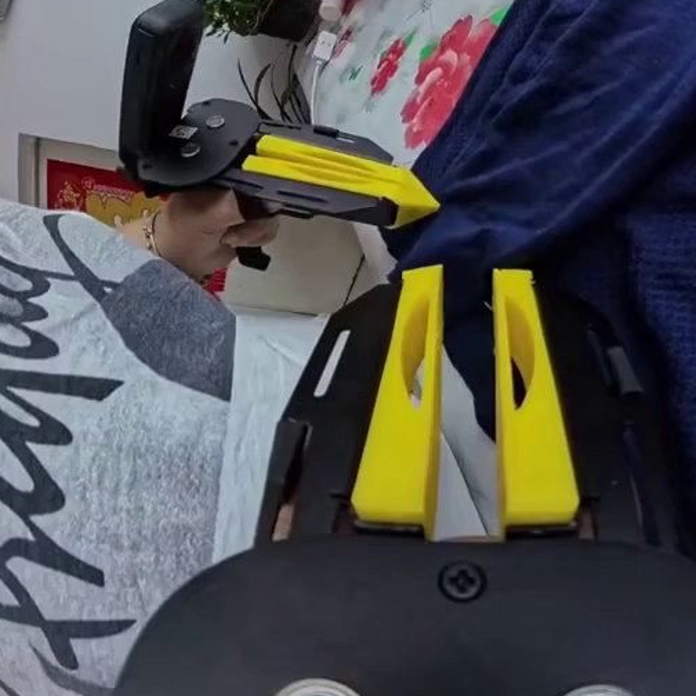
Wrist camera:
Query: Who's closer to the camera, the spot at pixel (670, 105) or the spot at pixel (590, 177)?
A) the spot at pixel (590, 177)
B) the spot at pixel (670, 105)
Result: B
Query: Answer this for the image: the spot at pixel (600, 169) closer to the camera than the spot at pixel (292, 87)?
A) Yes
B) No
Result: A
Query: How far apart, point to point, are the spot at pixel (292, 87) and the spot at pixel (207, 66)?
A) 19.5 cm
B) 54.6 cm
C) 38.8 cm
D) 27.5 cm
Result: C
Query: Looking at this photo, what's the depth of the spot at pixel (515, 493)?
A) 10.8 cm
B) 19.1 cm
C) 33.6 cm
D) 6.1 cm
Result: D
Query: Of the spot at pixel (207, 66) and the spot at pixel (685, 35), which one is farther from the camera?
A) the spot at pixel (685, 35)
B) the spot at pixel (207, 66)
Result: B
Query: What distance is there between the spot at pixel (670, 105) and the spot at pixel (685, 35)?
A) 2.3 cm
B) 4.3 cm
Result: B
